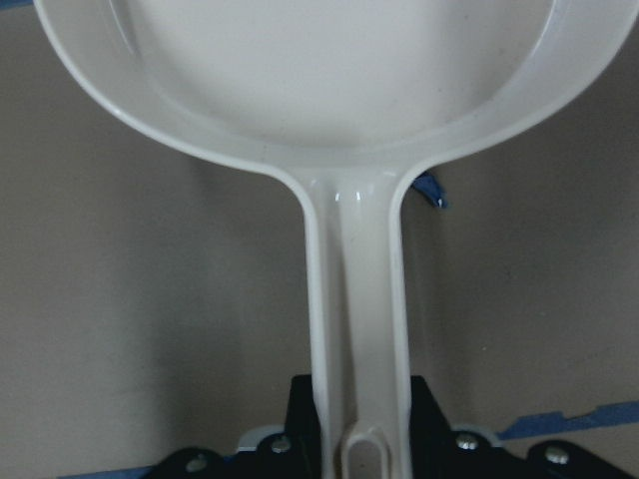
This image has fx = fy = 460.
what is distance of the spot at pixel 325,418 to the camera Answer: 0.137 metres
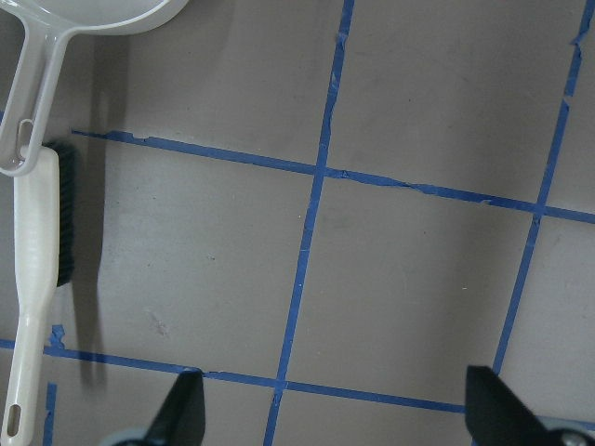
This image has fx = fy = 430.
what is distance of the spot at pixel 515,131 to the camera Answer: 0.446 metres
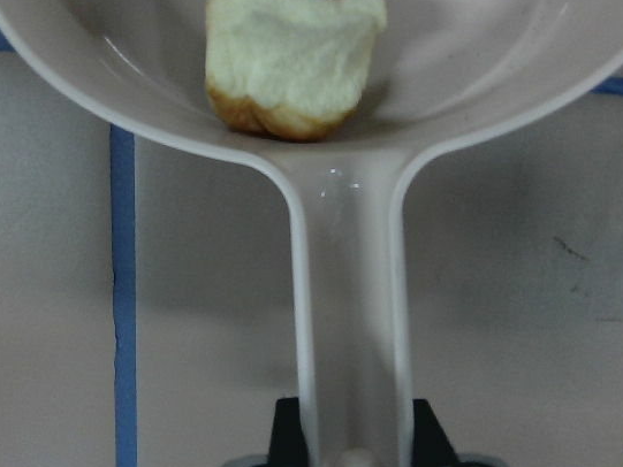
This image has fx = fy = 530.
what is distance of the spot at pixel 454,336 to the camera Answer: 0.235 metres
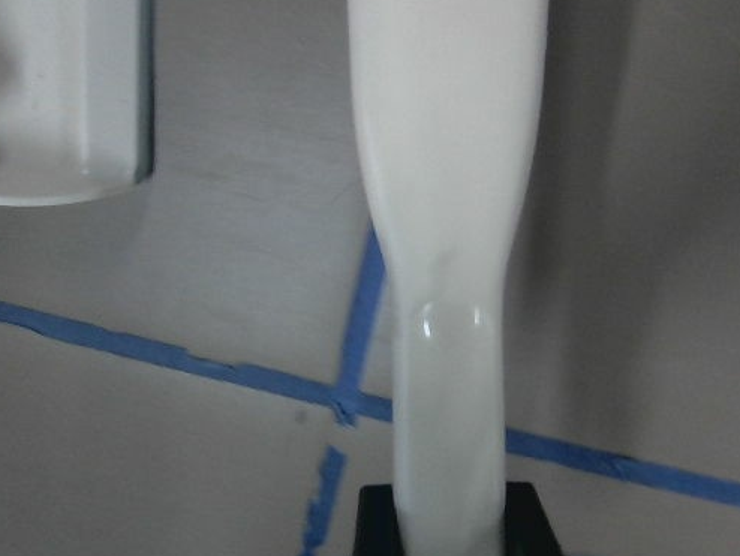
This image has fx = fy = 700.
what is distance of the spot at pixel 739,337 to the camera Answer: 0.266 metres
